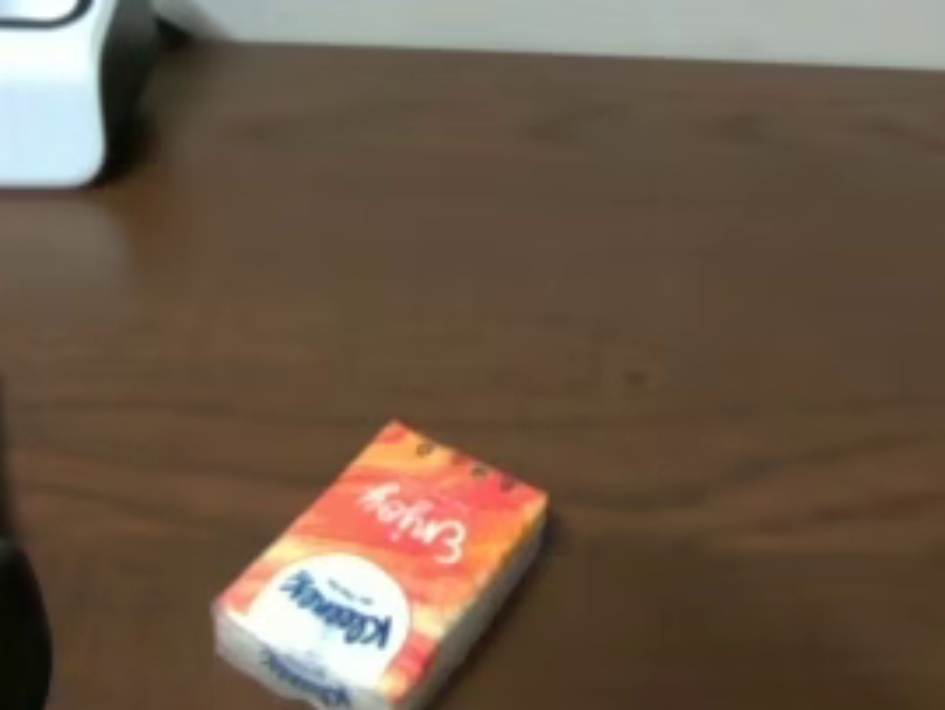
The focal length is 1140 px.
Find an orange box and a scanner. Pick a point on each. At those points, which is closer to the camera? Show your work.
Orange box: at (379, 578), depth ~ 26.8 cm
Scanner: at (15, 47), depth ~ 42.7 cm
Compare the depths: 26.8 < 42.7
Closer: orange box
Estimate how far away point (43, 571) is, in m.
0.298
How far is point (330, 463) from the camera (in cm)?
33.8
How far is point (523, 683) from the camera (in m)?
0.277
